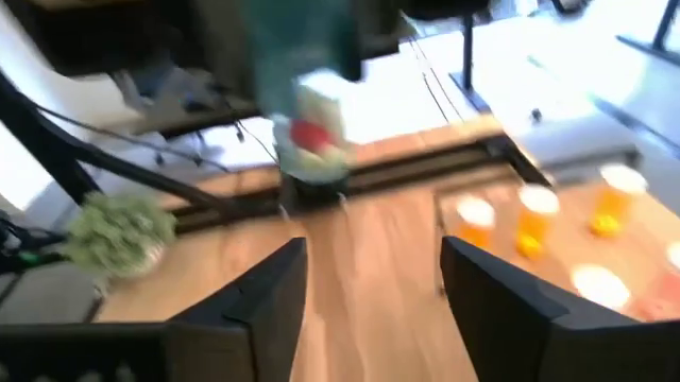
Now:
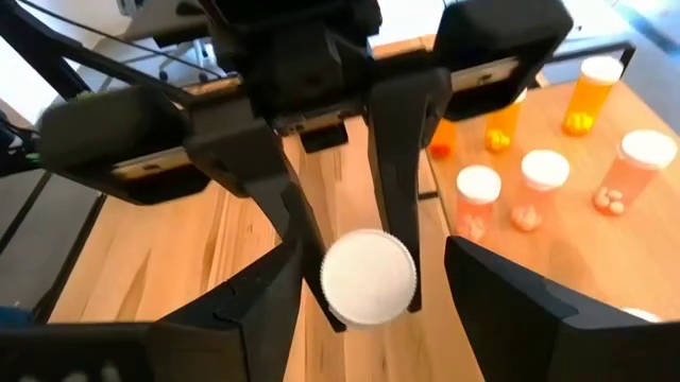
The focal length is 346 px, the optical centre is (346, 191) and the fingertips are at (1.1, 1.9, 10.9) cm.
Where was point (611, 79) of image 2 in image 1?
[637, 190]
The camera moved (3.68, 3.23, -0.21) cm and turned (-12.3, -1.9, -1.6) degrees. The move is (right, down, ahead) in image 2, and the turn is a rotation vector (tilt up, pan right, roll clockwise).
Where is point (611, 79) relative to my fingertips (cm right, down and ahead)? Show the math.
Match in image 1: (637, 190)
Lens distortion: small
Corrected for the turn = (637, 190) rotated by (12.3, 1.9, 1.6) degrees = (665, 122)
Disparity in x = 665 - 611 = 54 px
Pixels from centre = 665 - 346 = 319 px
Depth = (focal length · move right - pixels from centre · move ahead) / disparity = (346 · 3.68 - 319 · (-0.21)) / 54 = (1273.28 - (-66.99)) / 54 = 1340.27 / 54 = 24.8 cm
Right of the camera ≈ 19.2 cm
Down from the camera ≈ -8.2 cm
From the fingertips = (right, down, depth) - fingertips = (19.2, -8.2, 24.8) - (1.1, 1.9, 10.9) = (18.1, -10.1, 13.9) cm
Between the fingers? no
